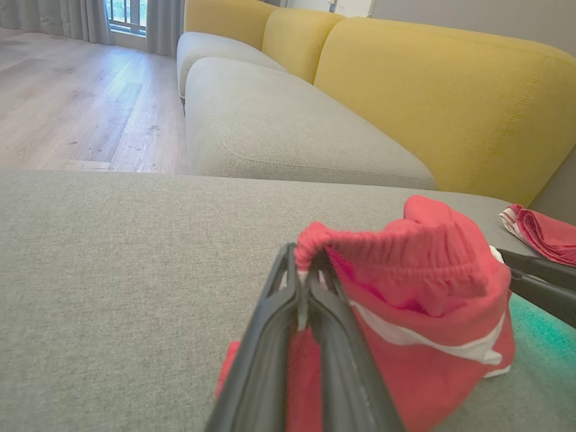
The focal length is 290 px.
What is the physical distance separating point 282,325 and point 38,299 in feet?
0.59

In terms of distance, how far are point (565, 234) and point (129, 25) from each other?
3806 millimetres

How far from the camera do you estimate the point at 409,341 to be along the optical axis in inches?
4.85

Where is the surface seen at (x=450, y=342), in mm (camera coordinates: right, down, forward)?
(73, 57, 125)

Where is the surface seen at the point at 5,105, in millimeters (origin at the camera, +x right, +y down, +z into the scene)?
(-1211, -474, 1270)

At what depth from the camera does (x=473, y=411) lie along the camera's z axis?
16.9 centimetres

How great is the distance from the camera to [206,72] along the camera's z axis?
3.512ft

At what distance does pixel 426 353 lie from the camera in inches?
5.04

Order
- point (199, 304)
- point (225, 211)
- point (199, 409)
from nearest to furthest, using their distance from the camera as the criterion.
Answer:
point (199, 409) → point (199, 304) → point (225, 211)

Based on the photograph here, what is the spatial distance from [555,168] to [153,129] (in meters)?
1.53

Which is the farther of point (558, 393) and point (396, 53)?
point (396, 53)

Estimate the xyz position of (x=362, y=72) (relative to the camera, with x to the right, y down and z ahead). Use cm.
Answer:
(28.9, -55.9, 115.3)

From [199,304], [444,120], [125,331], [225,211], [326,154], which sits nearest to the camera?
[125,331]

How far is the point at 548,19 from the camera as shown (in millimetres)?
803

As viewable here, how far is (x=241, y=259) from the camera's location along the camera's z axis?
23.6cm

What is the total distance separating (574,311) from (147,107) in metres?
1.87

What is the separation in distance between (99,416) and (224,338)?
0.07m

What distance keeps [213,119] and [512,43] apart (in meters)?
0.72

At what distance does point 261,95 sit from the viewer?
2.773 ft

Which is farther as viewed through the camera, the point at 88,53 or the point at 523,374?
the point at 88,53

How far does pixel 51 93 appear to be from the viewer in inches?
59.42

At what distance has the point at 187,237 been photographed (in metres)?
0.25
